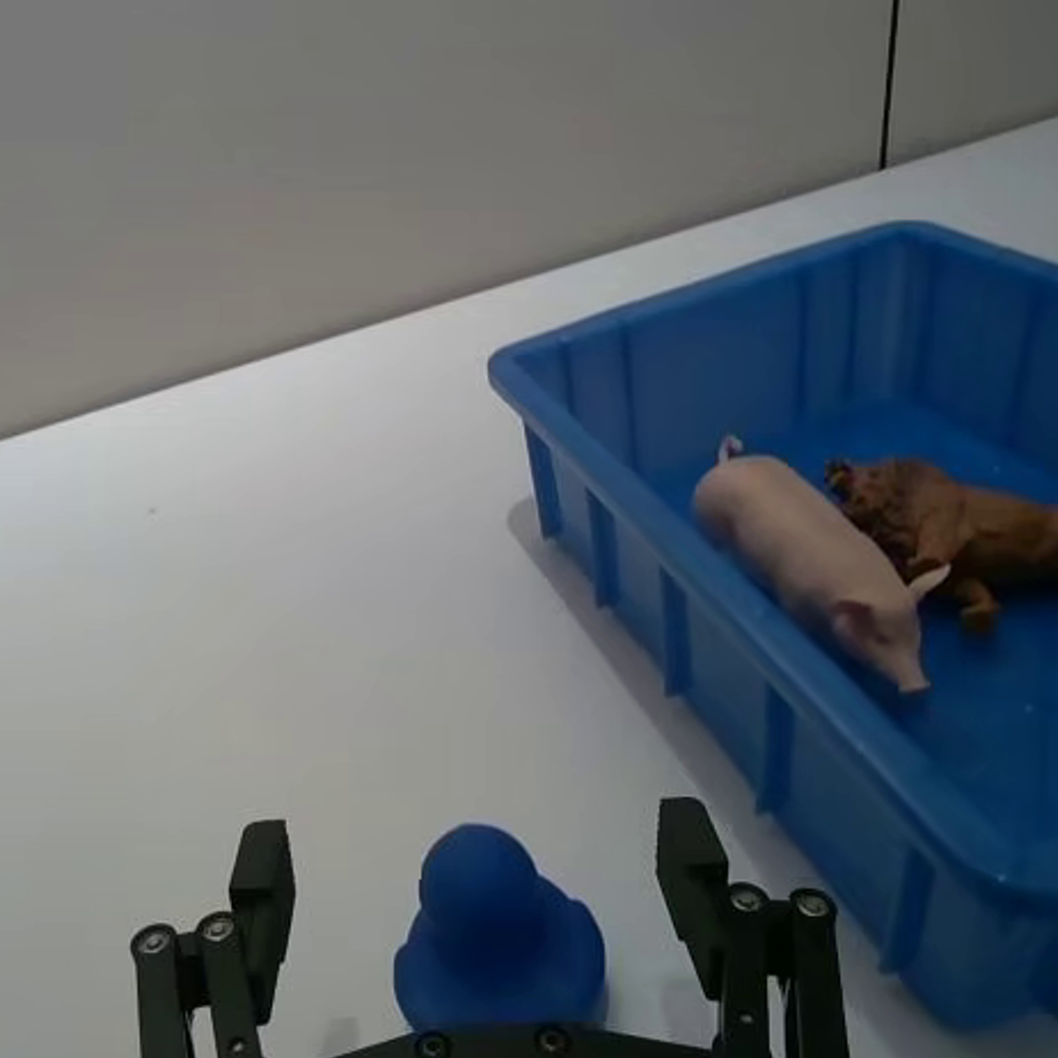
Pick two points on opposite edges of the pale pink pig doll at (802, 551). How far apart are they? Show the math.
True span ≈ 7.4 cm
Opposite edges: (698, 485), (920, 626)
Span in pixels = √((920 - 698)² + (626 - 485)²) = 263 px
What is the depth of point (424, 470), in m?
0.41
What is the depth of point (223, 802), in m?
0.28
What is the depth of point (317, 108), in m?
0.49
